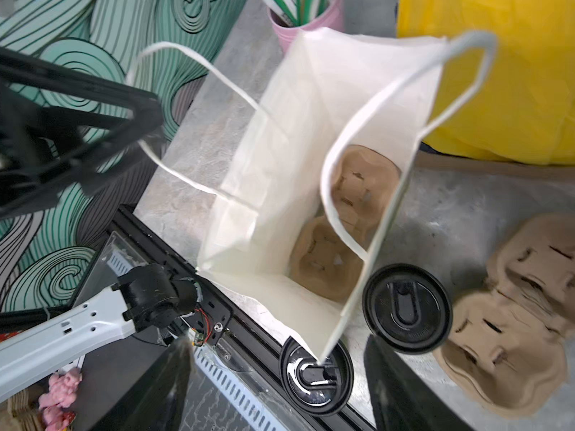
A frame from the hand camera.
- What's the depth to the surface at <363, 340>?
- Roughly 14.9 inches.
- How far back from the lens is the surface at <103, 193>?
- Roughly 21.9 inches.
- Quick one: depth of the surface at <403, 386>?
- Roughly 2.6 inches.
- What's the z-distance of the surface at <232, 413> from the camera?
- Roughly 16.4 inches.
- Depth estimate for the surface at <544, 46>, please.
- Roughly 12.9 inches.
- Checking: how far is the surface at <115, 286> from my camera right now?
- Roughly 13.6 inches.
- what depth is the surface at <491, 168> at
- Roughly 13.6 inches.
